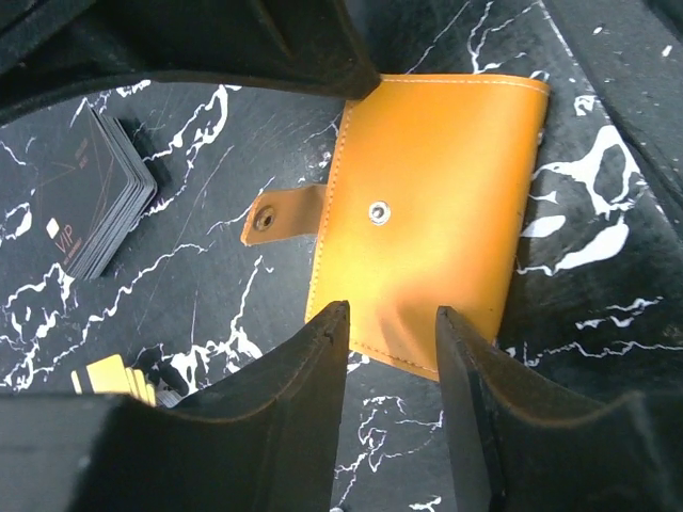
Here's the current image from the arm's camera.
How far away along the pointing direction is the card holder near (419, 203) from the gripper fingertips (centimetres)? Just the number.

3.8

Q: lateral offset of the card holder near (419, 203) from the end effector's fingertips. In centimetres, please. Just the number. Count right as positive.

1.0

